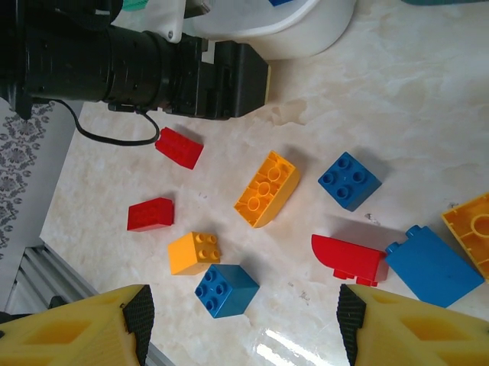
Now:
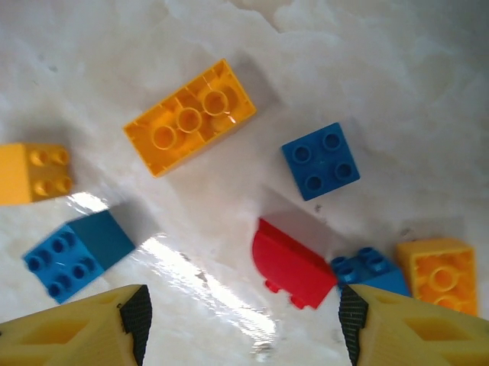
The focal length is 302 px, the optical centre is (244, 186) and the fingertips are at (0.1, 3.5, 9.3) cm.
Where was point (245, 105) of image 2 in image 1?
[290, 168]
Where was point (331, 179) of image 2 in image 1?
[353, 185]
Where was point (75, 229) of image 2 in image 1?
[216, 267]
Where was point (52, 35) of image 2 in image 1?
[203, 182]
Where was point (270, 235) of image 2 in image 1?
[323, 239]
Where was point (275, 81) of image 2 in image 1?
[311, 151]
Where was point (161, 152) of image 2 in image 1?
[254, 212]
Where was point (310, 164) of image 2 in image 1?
[336, 182]
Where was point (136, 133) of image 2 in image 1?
[241, 208]
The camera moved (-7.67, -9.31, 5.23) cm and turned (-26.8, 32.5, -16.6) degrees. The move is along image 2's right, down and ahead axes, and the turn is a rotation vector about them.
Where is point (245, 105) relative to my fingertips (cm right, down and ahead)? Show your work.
In image 1: (290, 168)
Lens distortion: small
Corrected for the turn = (290, 168) rotated by (26.8, -32.5, 16.6) degrees = (132, -11)
Disparity in y = -11 − 105 = -116 px
Pixels from centre = -11 − 186 = -197 px
Depth = (focal length × move down − pixels from centre × move ahead) ÷ disparity = (302 × (-9.31) − (-197) × 5.23) ÷ (-116) = (-2811.62 − (-1030.31)) ÷ (-116) = -1781.31 ÷ (-116) = 15.4 cm
Right of the camera = (x − centre x) × depth ÷ focal length = (245 − 244) × 15.4 ÷ 302 = 0.1 cm
Down from the camera = (y − centre y) × depth ÷ focal length = (105 − 186) × 15.4 ÷ 302 = -4.1 cm
Offset = (right, down, depth) − fingertips = (0.1, -4.1, 15.4) − (0.1, 3.5, 9.3) = (0.0, -7.6, 6.1) cm
If I closed now, would that point be between the fingertips? no
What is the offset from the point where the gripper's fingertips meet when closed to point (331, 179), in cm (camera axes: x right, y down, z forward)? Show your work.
In image 1: (353, 185)
Lens distortion: small
Corrected for the turn = (353, 185) rotated by (26.8, -32.5, 16.6) degrees = (195, 42)
Disparity in y = 42 − 179 = -137 px
Pixels from centre = 42 − 186 = -144 px
Depth = (focal length × move down − pixels from centre × move ahead) ÷ disparity = (302 × (-9.31) − (-144) × 5.23) ÷ (-137) = (-2811.62 − (-753.12)) ÷ (-137) = -2058.5 ÷ (-137) = 15.0 cm
Right of the camera = (x − centre x) × depth ÷ focal length = (331 − 244) × 15.0 ÷ 302 = 4.3 cm
Down from the camera = (y − centre y) × depth ÷ focal length = (179 − 186) × 15.0 ÷ 302 = -0.3 cm
Offset = (right, down, depth) − fingertips = (4.3, -0.3, 15.0) − (0.1, 3.5, 9.3) = (4.2, -3.8, 5.7) cm
If I closed now, would that point be between the fingertips? no
